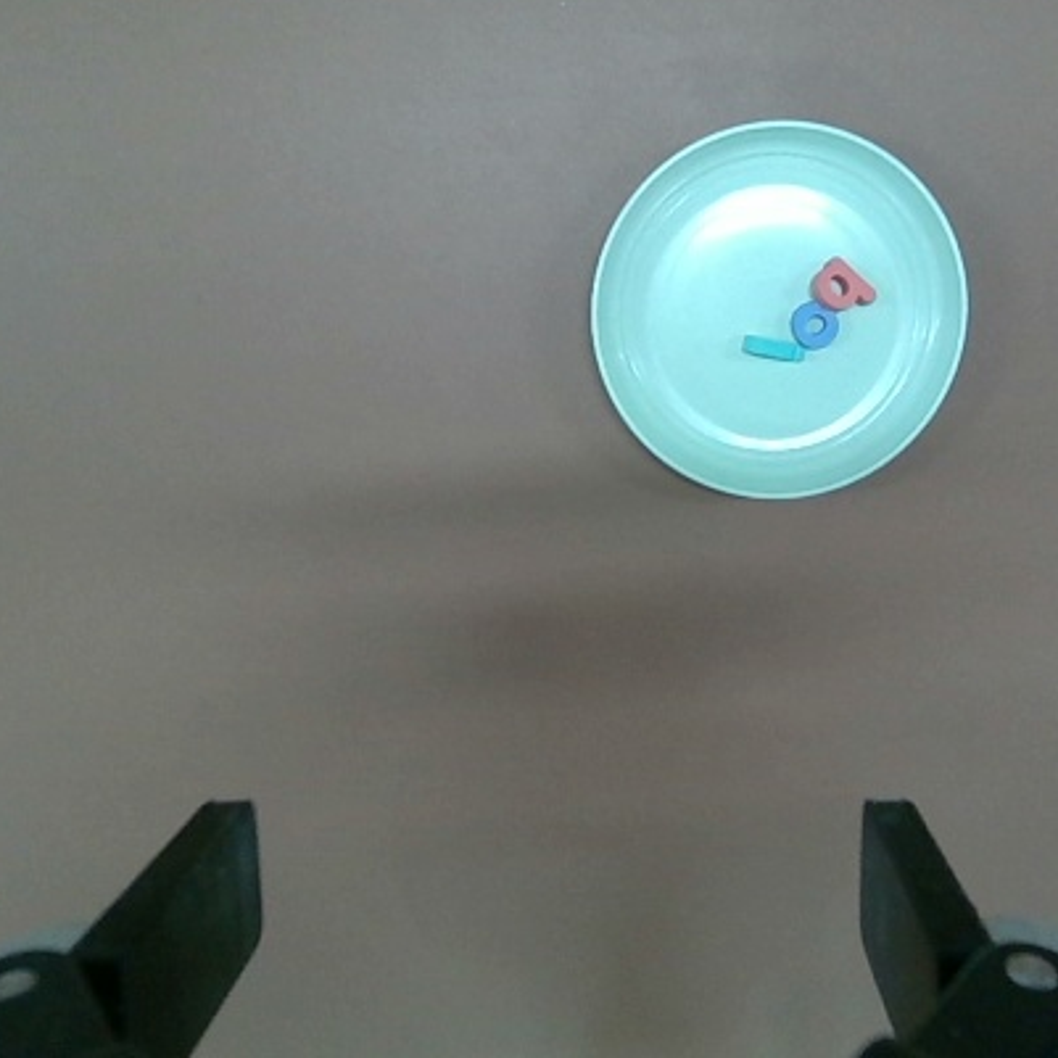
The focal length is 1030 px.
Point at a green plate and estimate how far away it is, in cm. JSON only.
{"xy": [716, 251], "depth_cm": 55.0}
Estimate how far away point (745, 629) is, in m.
0.591
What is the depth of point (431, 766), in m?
0.599
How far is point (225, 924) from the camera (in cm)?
13.8
